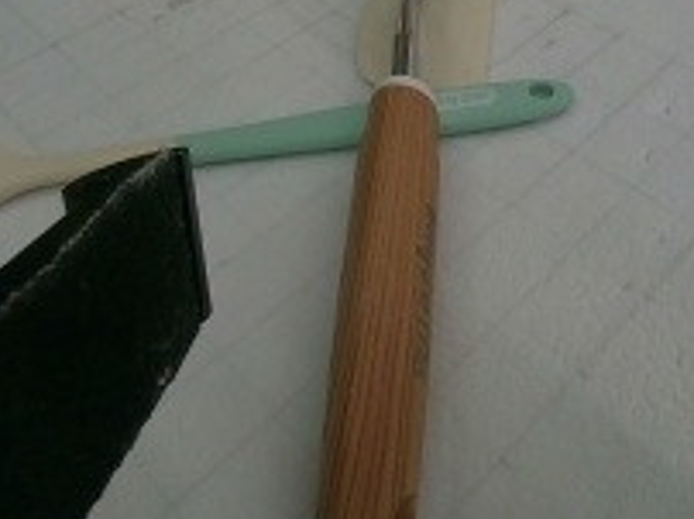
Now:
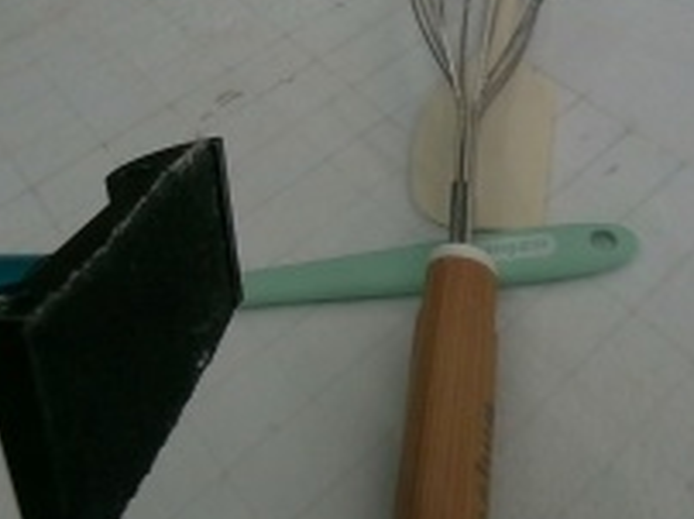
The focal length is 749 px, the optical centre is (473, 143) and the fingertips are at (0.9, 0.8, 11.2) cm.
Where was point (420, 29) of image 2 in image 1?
out of view
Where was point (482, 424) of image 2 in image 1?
[424, 243]
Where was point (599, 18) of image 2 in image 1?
out of view
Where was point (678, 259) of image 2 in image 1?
[614, 109]
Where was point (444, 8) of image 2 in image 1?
out of view
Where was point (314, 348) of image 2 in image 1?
[262, 196]
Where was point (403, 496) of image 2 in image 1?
[345, 309]
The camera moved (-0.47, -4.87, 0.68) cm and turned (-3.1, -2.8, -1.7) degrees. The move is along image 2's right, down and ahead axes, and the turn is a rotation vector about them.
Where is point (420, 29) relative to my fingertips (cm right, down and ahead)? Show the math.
In image 1: out of view, so can't triangulate
Depth by eye ≈ 26.1 cm
Right of the camera = (x - centre x) × depth / focal length = (420 - 473) × 26.1 / 749 = -1.8 cm
Down from the camera = (y - centre y) × depth / focal length = (29 - 143) × 26.1 / 749 = -4.0 cm
Offset = (right, down, depth) - fingertips = (-1.8, -4.0, 26.1) - (0.9, 0.8, 11.2) = (-2.7, -4.8, 14.9) cm
Between the fingers? no
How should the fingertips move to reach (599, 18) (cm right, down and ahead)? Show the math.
In image 1: out of view, so can't triangulate
Depth by eye ≈ 25.8 cm
Right of the camera = (x - centre x) × depth / focal length = (599 - 473) × 25.8 / 749 = 4.3 cm
Down from the camera = (y - centre y) × depth / focal length = (18 - 143) × 25.8 / 749 = -4.3 cm
Offset = (right, down, depth) - fingertips = (4.3, -4.3, 25.8) - (0.9, 0.8, 11.2) = (3.4, -5.1, 14.6) cm
Between the fingers? no
